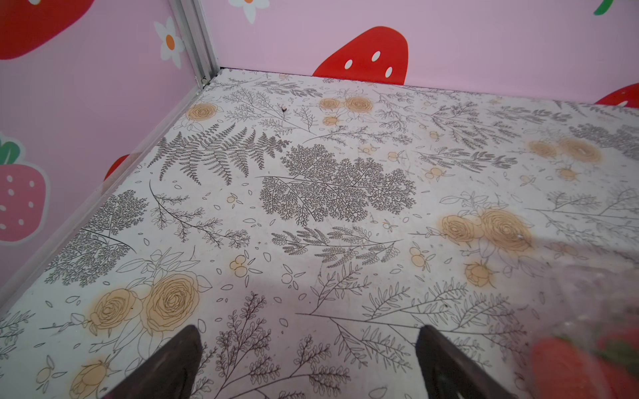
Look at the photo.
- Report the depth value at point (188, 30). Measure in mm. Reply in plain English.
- From where the picture was taken, point (188, 30) is about 331 millimetres away.
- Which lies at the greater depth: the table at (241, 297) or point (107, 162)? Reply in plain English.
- Looking at the table at (241, 297) and point (107, 162), the one further back is point (107, 162).
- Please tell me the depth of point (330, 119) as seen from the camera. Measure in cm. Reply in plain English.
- Point (330, 119) sits 28.3 centimetres from the camera.
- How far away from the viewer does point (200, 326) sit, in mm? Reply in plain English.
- Point (200, 326) is at a depth of 150 millimetres.
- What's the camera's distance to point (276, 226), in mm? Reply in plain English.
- Measured from the camera, point (276, 226) is 193 millimetres away.
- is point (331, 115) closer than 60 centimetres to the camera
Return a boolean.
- true
